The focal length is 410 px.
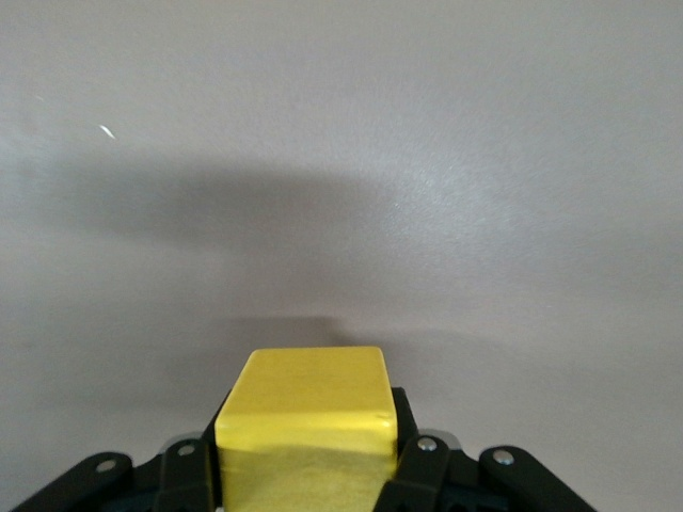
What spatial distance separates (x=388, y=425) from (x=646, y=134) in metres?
0.176

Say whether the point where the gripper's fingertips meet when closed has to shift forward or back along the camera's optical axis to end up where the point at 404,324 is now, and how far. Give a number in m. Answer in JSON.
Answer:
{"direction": "forward", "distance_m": 0.032}

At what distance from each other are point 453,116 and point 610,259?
101 mm

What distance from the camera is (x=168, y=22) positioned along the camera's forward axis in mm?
173

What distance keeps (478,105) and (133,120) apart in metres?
0.151

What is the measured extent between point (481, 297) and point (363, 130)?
94 millimetres

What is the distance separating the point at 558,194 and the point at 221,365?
176mm

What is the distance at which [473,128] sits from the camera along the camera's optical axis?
18.3 centimetres

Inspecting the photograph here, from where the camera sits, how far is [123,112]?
17.8 centimetres

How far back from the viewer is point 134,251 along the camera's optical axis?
0.613 feet

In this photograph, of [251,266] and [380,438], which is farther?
[251,266]

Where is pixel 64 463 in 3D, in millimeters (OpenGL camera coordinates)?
(-137, -101, -200)

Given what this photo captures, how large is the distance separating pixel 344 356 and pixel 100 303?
0.392ft

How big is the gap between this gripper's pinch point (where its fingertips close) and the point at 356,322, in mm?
46

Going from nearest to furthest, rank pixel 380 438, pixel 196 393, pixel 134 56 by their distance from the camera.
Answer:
pixel 380 438, pixel 134 56, pixel 196 393

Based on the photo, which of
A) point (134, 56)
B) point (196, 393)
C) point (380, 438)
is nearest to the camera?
point (380, 438)

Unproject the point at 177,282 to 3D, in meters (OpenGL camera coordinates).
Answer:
(-0.077, -0.011, -0.189)

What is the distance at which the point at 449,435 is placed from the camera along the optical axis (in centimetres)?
17.9

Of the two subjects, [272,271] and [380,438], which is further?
[272,271]

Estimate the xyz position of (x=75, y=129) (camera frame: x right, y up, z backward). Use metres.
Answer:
(-0.117, 0.056, -0.179)

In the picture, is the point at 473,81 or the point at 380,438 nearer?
the point at 380,438

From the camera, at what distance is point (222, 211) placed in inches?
7.31

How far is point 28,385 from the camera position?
194 millimetres

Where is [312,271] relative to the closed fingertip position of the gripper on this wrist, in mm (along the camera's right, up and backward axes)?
(-4, 53, -27)

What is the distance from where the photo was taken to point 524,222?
0.190 m

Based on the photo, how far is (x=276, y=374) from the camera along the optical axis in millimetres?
140

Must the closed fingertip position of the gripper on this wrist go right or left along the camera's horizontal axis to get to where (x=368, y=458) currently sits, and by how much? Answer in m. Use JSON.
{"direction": "right", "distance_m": 0.018}
